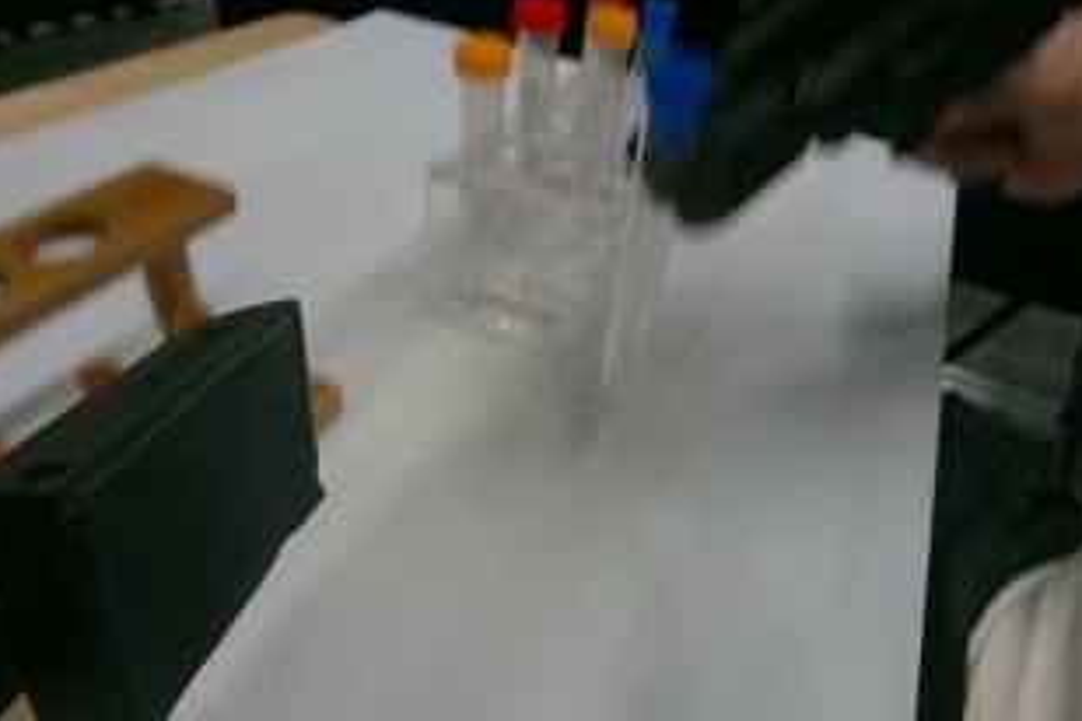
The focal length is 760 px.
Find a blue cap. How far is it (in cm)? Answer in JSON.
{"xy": [681, 75], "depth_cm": 18.6}
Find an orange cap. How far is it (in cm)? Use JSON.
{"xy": [484, 50], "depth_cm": 27.3}
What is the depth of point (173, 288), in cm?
24.5
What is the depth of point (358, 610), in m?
0.223
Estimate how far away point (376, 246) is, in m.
0.376
